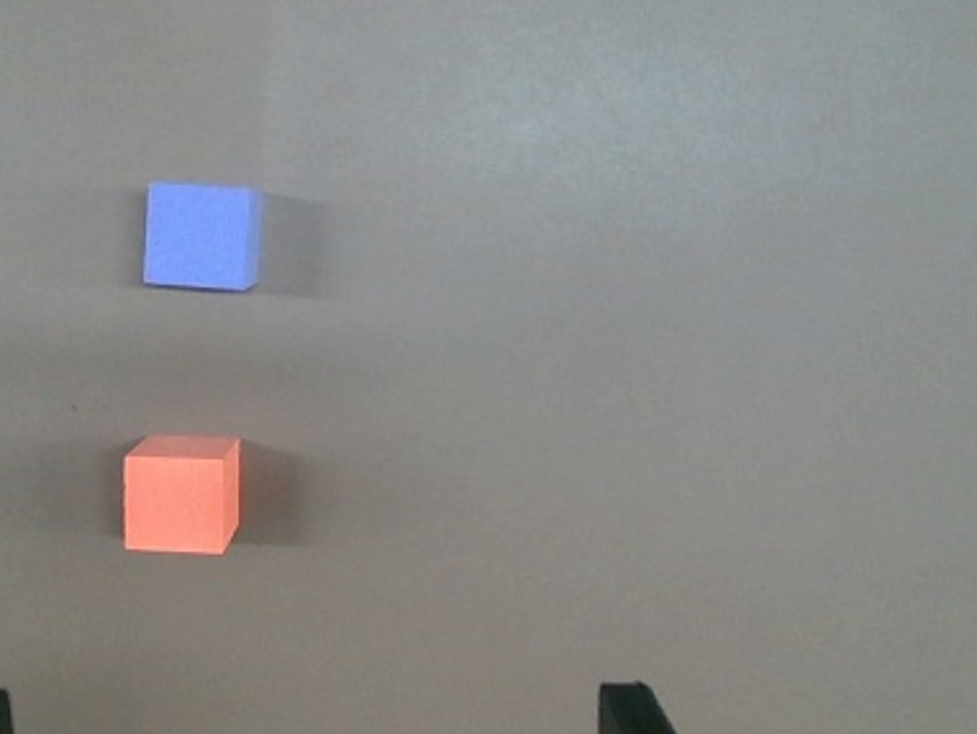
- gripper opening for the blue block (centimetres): 7
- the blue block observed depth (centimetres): 59
